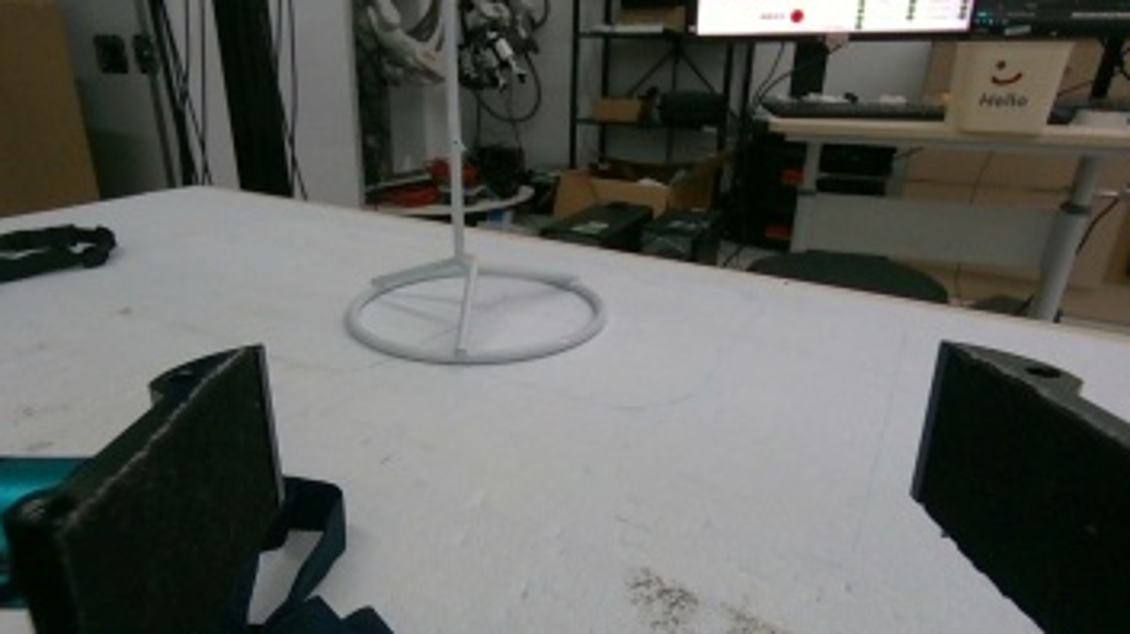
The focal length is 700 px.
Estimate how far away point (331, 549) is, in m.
0.193
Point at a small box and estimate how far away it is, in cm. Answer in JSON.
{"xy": [1009, 72], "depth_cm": 115.6}
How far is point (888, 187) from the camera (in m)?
2.275
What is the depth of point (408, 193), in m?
3.107
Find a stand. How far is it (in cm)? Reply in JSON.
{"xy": [462, 267], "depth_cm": 37.2}
